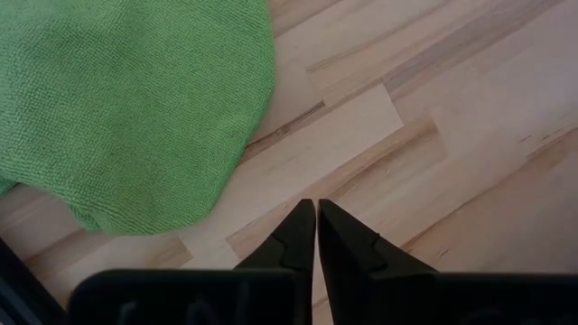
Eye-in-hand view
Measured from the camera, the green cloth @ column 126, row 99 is one hundred ninety-seven millimetres away.
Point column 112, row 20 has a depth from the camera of one hundred ninety millimetres.
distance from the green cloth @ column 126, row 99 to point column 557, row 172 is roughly three hundred eighty-four millimetres
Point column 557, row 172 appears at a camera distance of two hundred eighty-one millimetres.
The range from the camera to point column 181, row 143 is two hundred seventeen millimetres.
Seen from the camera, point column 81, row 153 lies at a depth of one hundred sixty-four millimetres.
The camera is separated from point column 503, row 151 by two hundred sixty-nine millimetres.
